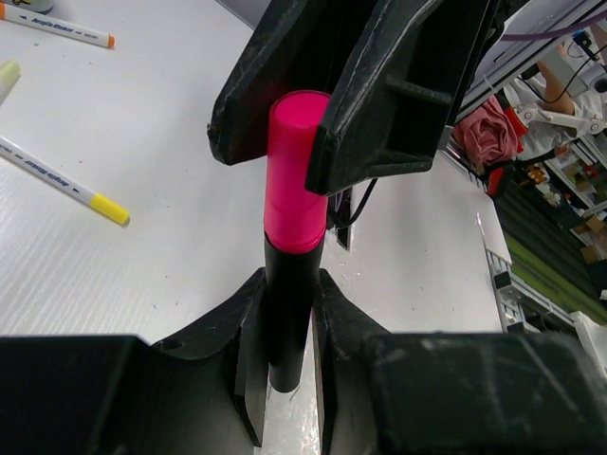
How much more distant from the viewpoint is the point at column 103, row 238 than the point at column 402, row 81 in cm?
By about 20.5 centimetres.
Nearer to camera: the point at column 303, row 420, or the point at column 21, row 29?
The point at column 303, row 420 is closer to the camera.
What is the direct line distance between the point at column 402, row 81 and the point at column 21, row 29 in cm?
About 40.8 centimetres apart.
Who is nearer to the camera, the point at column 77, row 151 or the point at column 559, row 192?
Going with the point at column 77, row 151.
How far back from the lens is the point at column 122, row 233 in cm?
Somewhere near 31.0 centimetres.
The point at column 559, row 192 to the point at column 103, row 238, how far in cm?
Close to 487.4 centimetres.
